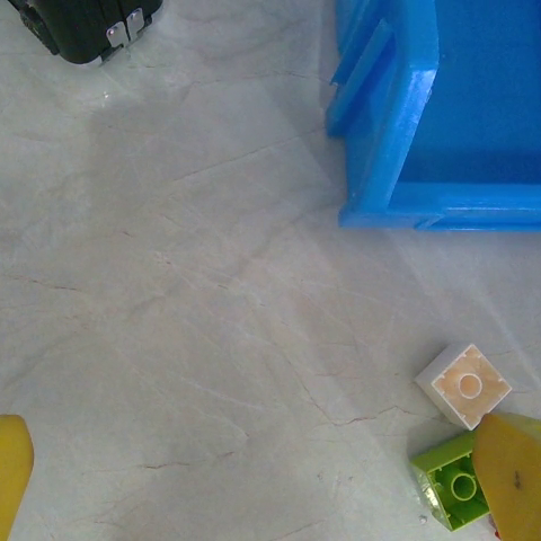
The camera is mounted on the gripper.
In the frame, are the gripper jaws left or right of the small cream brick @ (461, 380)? left
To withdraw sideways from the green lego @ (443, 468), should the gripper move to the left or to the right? left
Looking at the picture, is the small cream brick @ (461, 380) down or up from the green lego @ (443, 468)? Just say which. up
